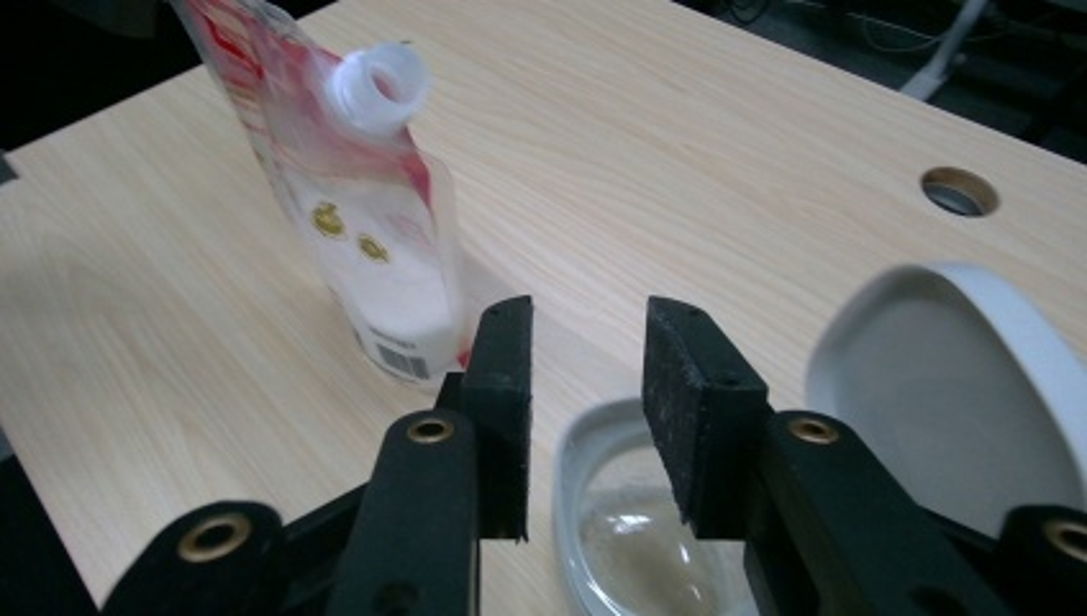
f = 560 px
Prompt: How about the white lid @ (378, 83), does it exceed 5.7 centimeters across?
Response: no

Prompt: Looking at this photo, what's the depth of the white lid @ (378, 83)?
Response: That's 13.9 centimeters.

